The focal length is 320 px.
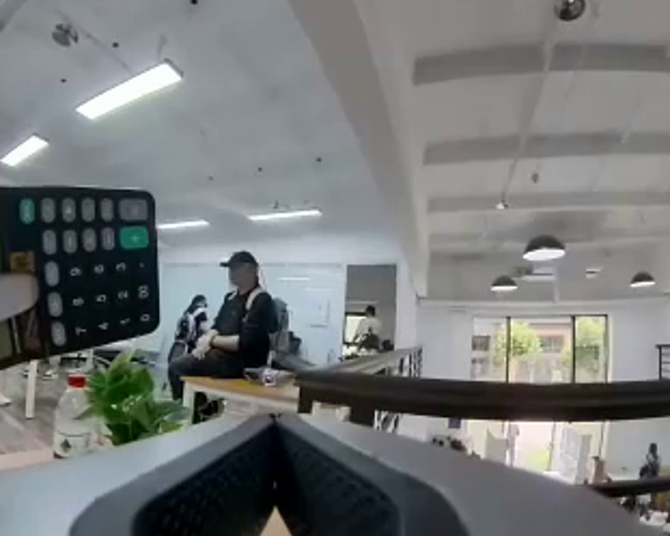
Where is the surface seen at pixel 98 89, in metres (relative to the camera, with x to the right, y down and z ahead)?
(-2.832, -2.230, 3.025)

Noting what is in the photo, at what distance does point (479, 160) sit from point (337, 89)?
12.141ft

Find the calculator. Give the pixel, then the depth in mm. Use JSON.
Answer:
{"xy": [57, 272], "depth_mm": 169}

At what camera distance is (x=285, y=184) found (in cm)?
577.7

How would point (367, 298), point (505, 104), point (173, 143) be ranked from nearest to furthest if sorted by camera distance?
point (505, 104) → point (173, 143) → point (367, 298)

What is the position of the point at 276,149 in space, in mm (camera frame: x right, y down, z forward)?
(-835, -1778, 4646)

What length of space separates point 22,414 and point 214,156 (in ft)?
14.353

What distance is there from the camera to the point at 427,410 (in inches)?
27.81

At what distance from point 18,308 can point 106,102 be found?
9.933 feet

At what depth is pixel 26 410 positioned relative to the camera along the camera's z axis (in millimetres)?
2067

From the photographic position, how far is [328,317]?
5918mm

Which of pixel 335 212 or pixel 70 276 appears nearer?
pixel 70 276

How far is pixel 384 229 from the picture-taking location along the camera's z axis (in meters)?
6.048

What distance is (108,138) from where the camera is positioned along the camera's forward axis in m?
4.103

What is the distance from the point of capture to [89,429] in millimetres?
450

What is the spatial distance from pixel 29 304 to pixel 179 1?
10.621 feet

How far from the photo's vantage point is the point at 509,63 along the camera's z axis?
290.9 cm

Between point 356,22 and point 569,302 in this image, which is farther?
point 569,302
